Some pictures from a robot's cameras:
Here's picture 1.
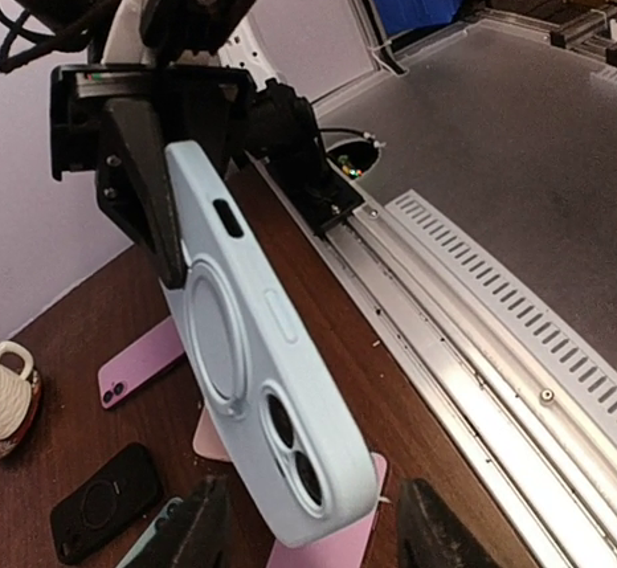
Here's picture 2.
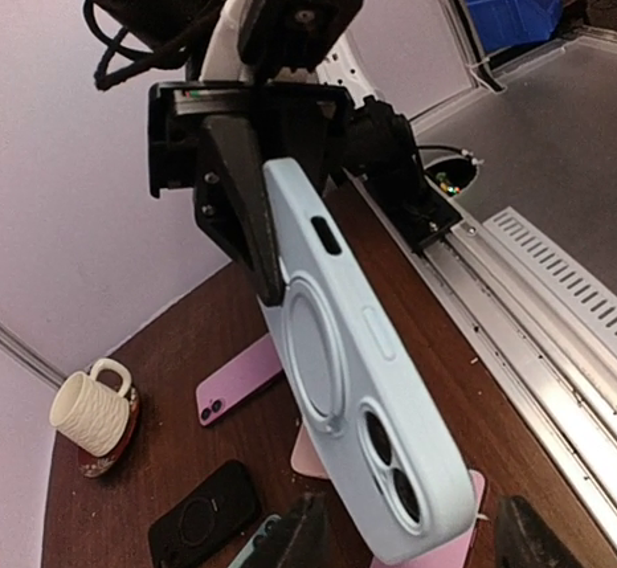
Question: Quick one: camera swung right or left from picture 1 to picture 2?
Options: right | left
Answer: left

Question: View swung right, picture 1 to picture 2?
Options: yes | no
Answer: no

